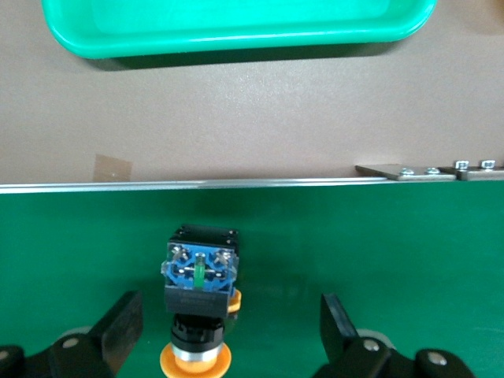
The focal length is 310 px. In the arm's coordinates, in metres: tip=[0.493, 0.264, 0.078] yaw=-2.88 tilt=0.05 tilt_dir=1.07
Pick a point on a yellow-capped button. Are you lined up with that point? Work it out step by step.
Yellow-capped button: pixel (201, 302)
Where the gripper would land: (233, 301)
Offset right in the image ≈ -0.013 m
Offset up in the image ≈ 0.008 m
Image right, in the arm's axes = (cos(yaw), sin(yaw)) = (cos(-2.88), sin(-2.88)) = (-0.966, -0.259)
Image up, in the arm's axes = (-sin(yaw), cos(yaw)) = (0.259, -0.966)
Move = offset right × image right + offset up × image up = -0.013 × (-0.966, -0.259) + 0.008 × (0.259, -0.966) = (0.015, -0.004) m
New position = tip + move = (0.493, 0.264) + (0.015, -0.004) = (0.508, 0.260) m
Length of the move = √(0.015² + (-0.004)²) = 0.016 m
Lined up (within 0.02 m)? 0.016 < 0.02, so yes
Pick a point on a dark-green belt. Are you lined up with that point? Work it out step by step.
Dark-green belt: pixel (394, 261)
Where the gripper would land: (233, 301)
Offset right in the image ≈ 0.092 m
Offset up in the image ≈ 0.016 m
Image right, in the arm's axes = (cos(yaw), sin(yaw)) = (cos(-2.88), sin(-2.88)) = (-0.966, -0.259)
Image up, in the arm's axes = (-sin(yaw), cos(yaw)) = (0.259, -0.966)
Move = offset right × image right + offset up × image up = 0.092 × (-0.966, -0.259) + 0.016 × (0.259, -0.966) = (-0.085, -0.039) m
New position = tip + move = (0.493, 0.264) + (-0.085, -0.039) = (0.408, 0.225) m
Length of the move = √((-0.085)² + (-0.039)²) = 0.094 m
Lined up (within 0.02 m)? 0.094 ≥ 0.02, so no
